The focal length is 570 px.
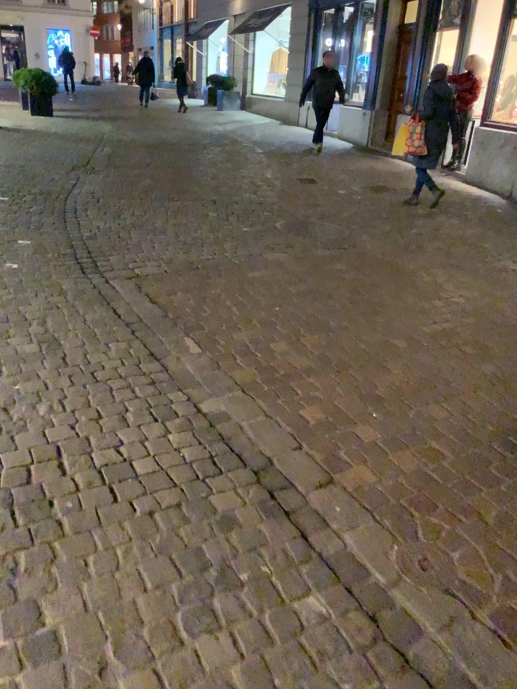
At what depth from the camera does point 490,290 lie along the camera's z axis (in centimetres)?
416

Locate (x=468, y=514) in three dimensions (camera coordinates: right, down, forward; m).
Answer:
(0.72, 0.61, 1.96)

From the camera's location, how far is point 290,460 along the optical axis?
218 centimetres

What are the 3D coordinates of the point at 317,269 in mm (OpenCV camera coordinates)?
(450, -507, 4273)

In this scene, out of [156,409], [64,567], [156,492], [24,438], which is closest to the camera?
[64,567]

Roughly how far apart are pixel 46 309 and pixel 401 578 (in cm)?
242

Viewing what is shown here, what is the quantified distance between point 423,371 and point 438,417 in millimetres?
428

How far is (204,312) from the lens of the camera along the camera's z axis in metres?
3.40

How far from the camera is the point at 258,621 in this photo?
152 cm

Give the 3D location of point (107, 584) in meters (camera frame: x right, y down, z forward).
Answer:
(-0.41, 0.68, 1.57)

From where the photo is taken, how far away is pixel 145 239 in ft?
15.3

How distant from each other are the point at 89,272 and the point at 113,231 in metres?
1.01

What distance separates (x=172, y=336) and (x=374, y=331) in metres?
1.16

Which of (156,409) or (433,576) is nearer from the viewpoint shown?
(433,576)

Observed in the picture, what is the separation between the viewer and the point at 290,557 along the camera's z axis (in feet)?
5.69

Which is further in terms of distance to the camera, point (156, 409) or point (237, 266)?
point (237, 266)

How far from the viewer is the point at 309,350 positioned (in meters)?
3.02

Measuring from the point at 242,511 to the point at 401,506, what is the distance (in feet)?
1.81

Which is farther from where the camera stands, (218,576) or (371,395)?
(371,395)

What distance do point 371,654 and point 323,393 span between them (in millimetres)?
1289

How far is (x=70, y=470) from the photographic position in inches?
78.5

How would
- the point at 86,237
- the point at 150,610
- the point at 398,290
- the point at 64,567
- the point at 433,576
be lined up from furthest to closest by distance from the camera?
the point at 86,237 → the point at 398,290 → the point at 433,576 → the point at 64,567 → the point at 150,610

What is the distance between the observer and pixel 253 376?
2.73 metres
